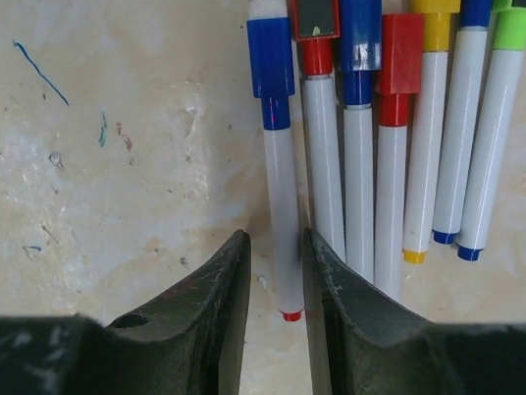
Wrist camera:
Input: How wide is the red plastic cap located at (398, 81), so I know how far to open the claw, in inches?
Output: About 0.5 in
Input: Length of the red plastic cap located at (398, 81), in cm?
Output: About 2.3 cm
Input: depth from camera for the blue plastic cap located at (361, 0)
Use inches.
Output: About 4.8 in
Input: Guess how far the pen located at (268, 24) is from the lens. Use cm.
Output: About 12.3 cm
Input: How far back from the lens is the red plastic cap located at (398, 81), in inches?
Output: About 5.1 in
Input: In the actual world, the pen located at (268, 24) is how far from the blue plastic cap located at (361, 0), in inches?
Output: About 1.1 in
